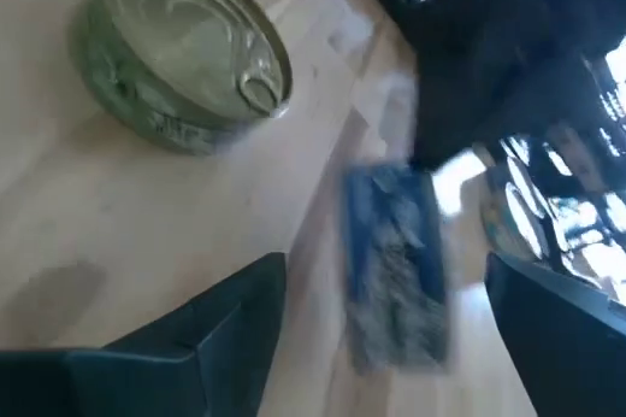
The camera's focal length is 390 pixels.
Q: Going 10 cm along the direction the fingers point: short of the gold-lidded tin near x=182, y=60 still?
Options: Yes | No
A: No
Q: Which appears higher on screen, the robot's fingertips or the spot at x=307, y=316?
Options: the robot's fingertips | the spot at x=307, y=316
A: the robot's fingertips
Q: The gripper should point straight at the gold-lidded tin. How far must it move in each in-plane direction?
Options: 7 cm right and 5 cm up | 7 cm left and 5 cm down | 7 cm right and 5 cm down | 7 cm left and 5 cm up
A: 7 cm left and 5 cm up
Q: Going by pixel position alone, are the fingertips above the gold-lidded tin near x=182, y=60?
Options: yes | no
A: no
